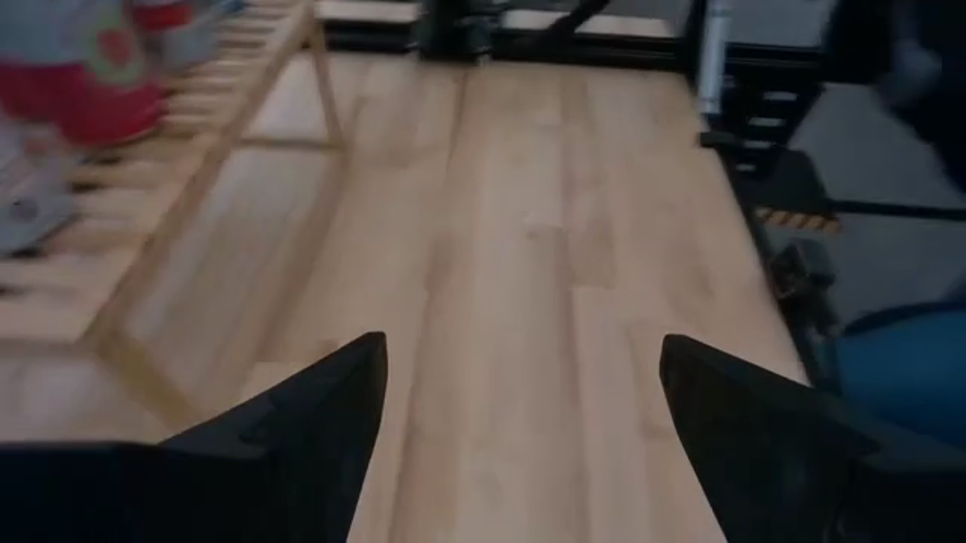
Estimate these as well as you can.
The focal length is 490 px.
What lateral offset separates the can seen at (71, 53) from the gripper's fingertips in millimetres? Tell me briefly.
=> From here, 240 mm to the left.
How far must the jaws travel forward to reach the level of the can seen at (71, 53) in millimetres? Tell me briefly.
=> Approx. 196 mm.
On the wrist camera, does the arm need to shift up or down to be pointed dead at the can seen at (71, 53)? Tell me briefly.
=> That's a move up.
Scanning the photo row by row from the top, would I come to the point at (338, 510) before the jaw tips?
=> No.
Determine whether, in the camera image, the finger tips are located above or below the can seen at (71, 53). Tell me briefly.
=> The finger tips appear below the can seen at (71, 53) in the camera image.
